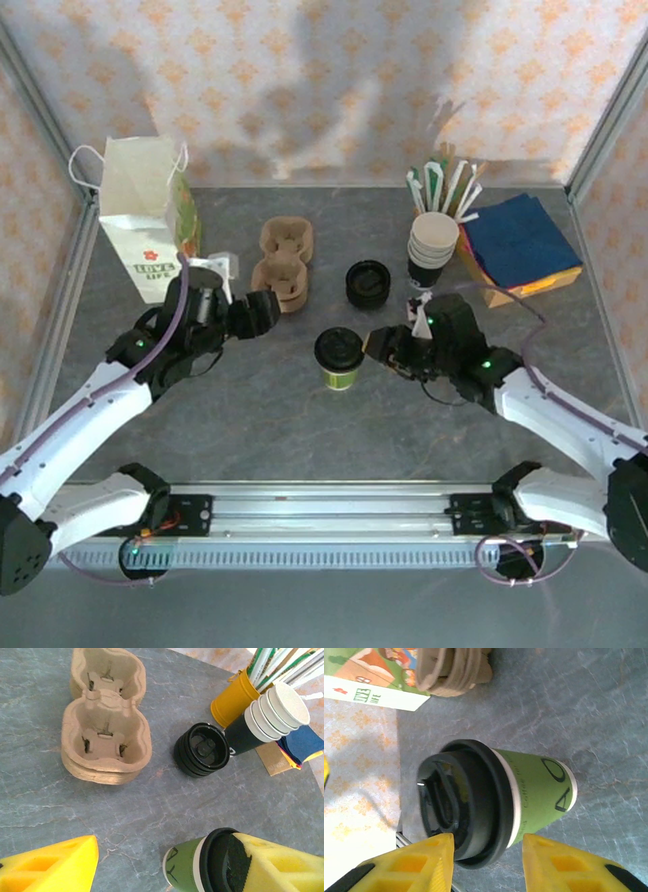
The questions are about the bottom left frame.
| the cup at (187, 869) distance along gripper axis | 0.089 metres. |
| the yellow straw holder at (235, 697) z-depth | 0.431 metres. |
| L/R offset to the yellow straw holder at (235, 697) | 0.159 metres to the right. |
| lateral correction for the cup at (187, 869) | 0.029 metres to the right. |
